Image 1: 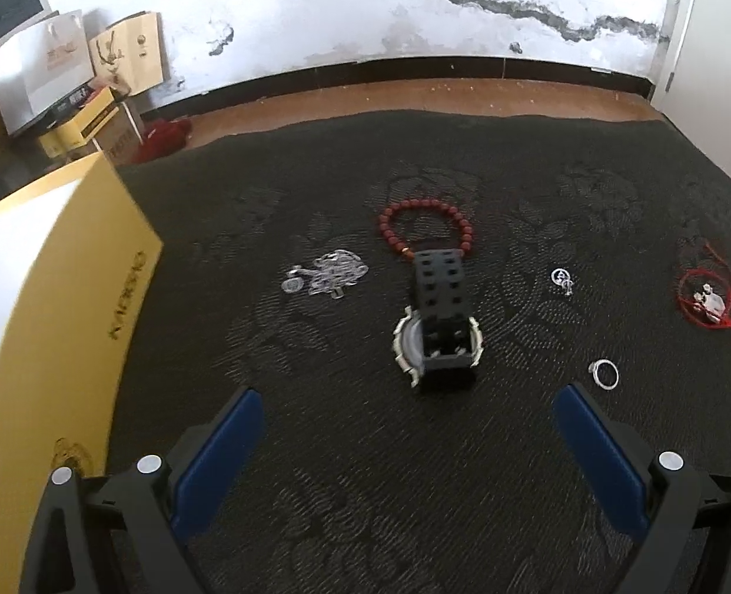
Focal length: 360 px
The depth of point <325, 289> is 23.9 centimeters.
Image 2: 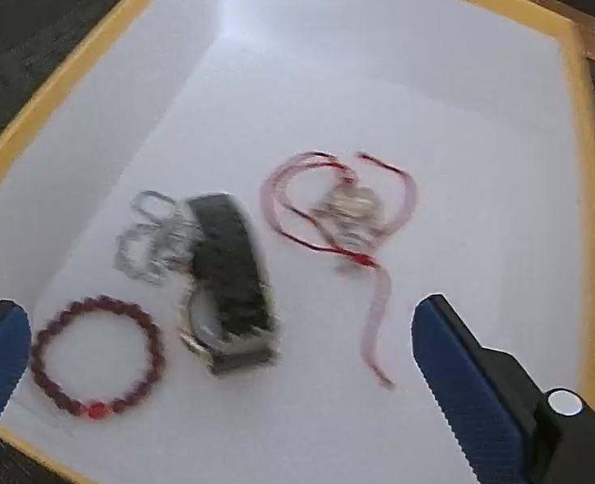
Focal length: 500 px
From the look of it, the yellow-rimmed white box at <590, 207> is 20.3 centimeters from the camera.
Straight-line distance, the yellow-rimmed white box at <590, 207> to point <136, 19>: 24.0 centimeters.
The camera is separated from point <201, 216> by 21.5 centimeters.
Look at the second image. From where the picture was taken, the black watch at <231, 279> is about 19.8 centimeters away.
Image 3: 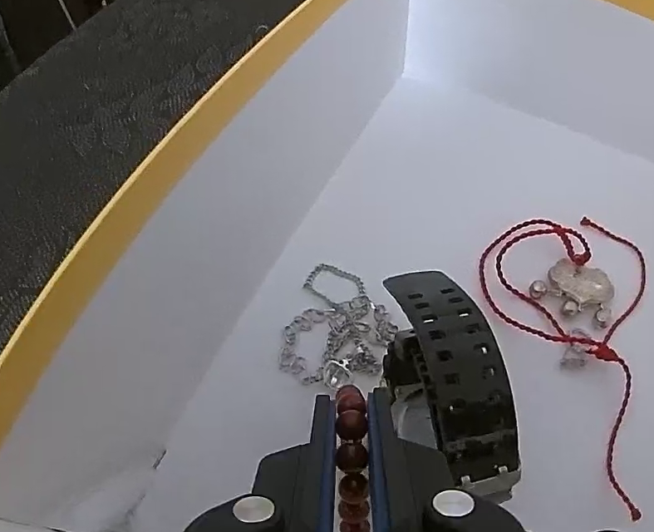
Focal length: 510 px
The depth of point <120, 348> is 13.5 centimeters.
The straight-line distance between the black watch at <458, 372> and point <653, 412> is 12.4 centimeters.
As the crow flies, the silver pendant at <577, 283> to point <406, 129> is 12.7 centimeters.
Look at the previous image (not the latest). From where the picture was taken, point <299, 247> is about 28.0 centimeters away.
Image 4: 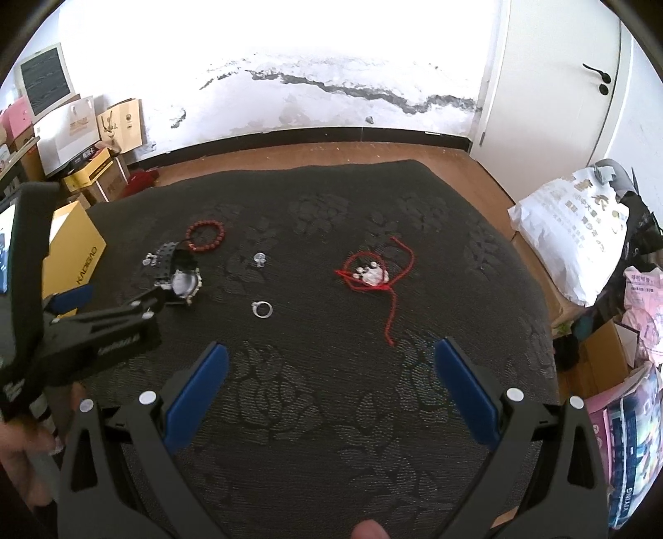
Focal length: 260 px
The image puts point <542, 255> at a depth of 55.4 centimeters.
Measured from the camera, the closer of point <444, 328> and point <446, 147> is point <444, 328>.
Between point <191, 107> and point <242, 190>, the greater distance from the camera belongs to point <191, 107>.
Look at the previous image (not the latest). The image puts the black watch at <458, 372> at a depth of 13.5 centimeters.
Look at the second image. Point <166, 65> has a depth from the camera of 28.2 centimeters.
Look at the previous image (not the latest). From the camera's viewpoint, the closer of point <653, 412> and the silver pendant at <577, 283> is point <653, 412>.
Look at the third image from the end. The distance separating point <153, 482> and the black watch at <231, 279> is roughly 10.7 centimeters.
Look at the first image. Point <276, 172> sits 31.9 centimeters from the camera.
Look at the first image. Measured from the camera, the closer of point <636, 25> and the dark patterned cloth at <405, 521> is the dark patterned cloth at <405, 521>.
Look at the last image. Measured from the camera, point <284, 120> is 133.8 centimeters away.
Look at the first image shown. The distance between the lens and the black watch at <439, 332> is 15.2 centimeters.
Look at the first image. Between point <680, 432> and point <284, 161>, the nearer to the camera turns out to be point <680, 432>.
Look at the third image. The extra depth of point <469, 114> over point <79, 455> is 15.9 centimeters.
